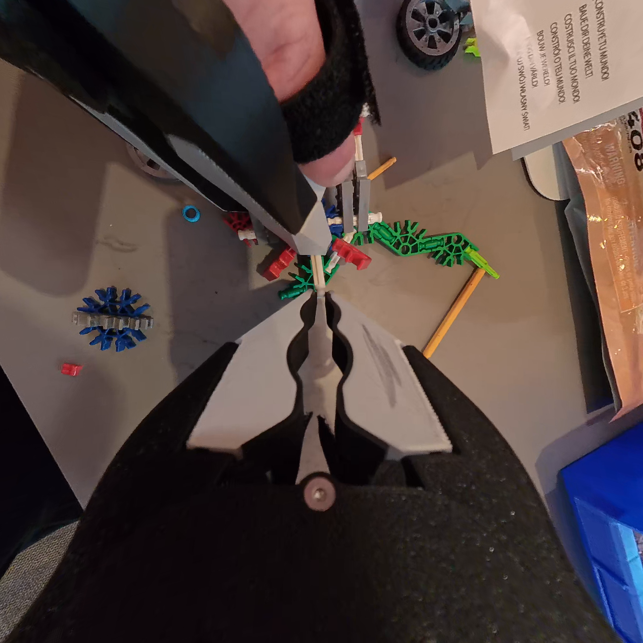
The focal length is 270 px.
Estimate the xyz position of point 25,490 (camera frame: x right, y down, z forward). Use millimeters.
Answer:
(-218, 125, 199)

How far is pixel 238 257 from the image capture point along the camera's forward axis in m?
0.17

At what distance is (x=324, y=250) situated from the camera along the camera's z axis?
0.14 meters

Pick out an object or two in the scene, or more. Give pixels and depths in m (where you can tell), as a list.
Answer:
- assembly (351, 208): 0.150 m
- booklet (556, 69): 0.098 m
- blue bin (609, 504): 0.193 m
- grey gear (113, 318): 0.149 m
- blue ring (190, 213)
- thin white rod (318, 275): 0.148 m

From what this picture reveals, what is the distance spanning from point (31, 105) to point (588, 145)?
358mm

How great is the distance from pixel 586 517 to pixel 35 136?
44.2 centimetres

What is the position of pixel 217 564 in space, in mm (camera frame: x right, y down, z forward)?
(-16, 38, 43)

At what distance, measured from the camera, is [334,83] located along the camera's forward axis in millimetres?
60

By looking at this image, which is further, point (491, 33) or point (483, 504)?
point (491, 33)

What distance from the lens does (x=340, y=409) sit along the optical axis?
0.07 m

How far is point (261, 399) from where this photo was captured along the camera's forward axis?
75 millimetres

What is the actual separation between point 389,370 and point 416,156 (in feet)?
0.57

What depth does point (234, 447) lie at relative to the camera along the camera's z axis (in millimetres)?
63

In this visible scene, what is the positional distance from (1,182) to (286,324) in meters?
0.18

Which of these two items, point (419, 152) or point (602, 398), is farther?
point (602, 398)

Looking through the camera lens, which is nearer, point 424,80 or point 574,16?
point 574,16

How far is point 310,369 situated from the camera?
0.19 metres

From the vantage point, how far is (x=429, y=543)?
1.78 inches
